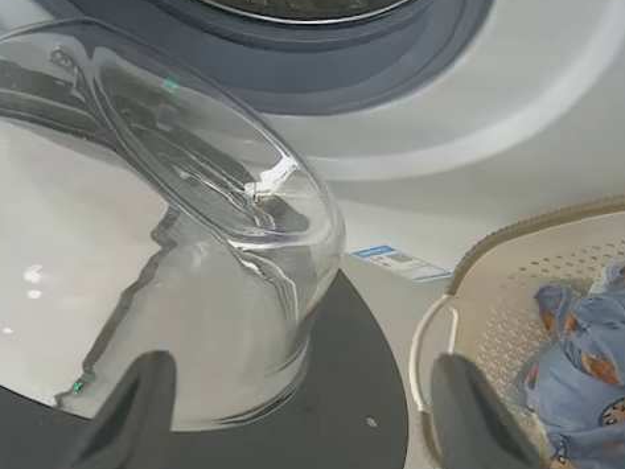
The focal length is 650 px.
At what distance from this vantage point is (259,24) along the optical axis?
0.543m

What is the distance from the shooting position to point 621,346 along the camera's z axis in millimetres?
474

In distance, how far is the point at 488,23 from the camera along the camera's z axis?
0.397 m

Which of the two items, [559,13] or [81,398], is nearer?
[81,398]

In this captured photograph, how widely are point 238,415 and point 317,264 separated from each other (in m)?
0.081

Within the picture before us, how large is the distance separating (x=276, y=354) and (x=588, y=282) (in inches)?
14.95

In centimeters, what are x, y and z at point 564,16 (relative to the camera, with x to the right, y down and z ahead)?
(14.0, -12.1, 37.3)

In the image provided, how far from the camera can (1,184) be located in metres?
0.258

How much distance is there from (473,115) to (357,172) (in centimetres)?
12.8

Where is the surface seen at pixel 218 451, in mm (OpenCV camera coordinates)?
(-42, 96, 280)

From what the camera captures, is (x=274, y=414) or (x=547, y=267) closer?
(x=274, y=414)

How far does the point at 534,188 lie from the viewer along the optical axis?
21.04 inches

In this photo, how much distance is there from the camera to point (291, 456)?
0.296 metres

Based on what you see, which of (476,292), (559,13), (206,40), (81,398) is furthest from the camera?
(476,292)

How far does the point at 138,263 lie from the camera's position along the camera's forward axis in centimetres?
26.8

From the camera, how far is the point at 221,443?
0.284m

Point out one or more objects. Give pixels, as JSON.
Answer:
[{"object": "bulging clear porthole", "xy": [74, 227]}]
